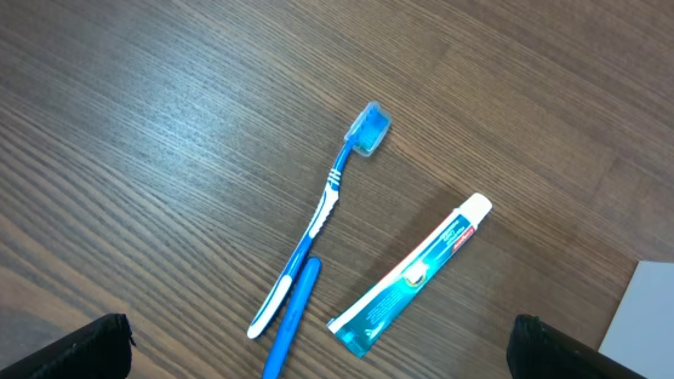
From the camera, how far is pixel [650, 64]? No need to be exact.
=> 0.34 m
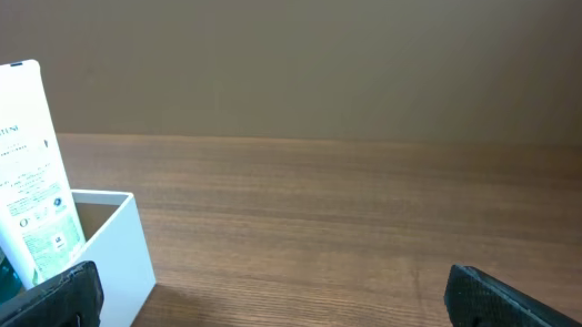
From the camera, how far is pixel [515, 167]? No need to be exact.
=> 0.52 m
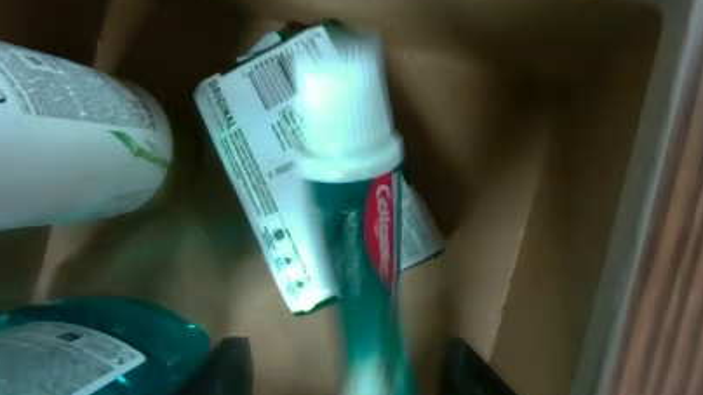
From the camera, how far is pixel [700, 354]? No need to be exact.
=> 0.20 m
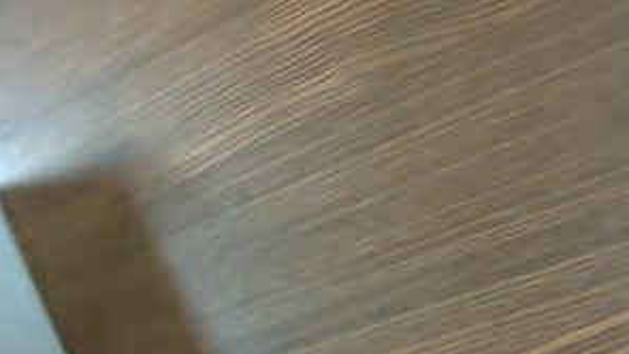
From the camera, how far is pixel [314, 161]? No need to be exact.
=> 0.28 m
